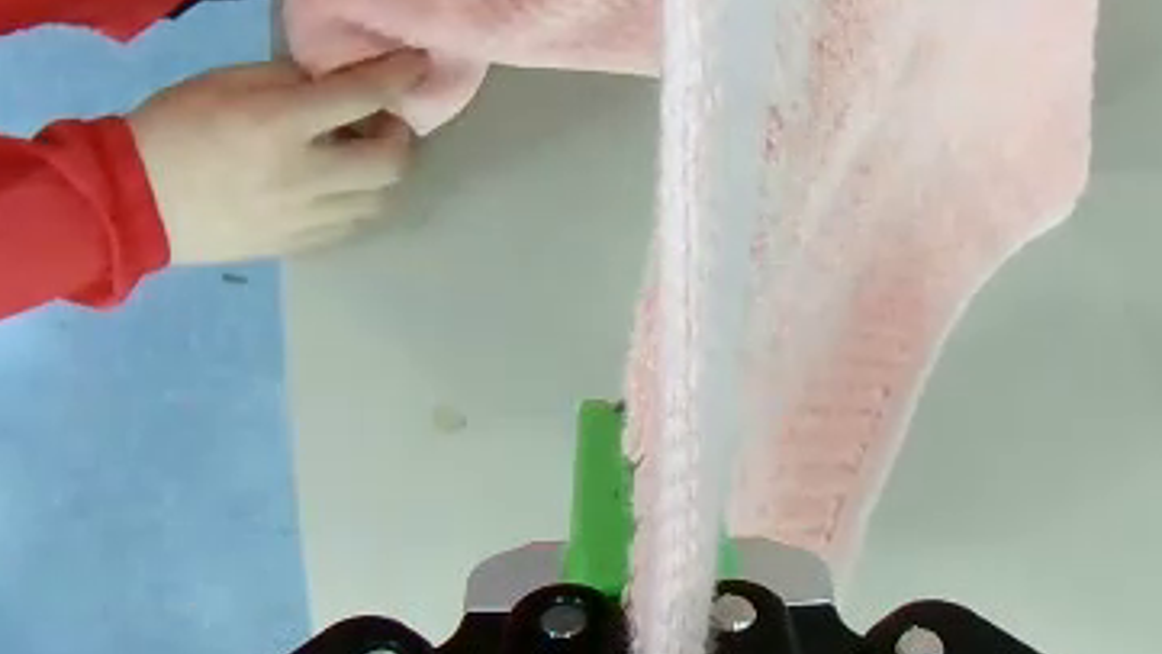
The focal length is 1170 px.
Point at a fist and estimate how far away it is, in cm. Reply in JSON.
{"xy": [268, 162], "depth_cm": 51.3}
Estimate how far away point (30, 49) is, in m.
1.765
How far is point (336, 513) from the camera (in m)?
0.649
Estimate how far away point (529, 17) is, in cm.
53.7
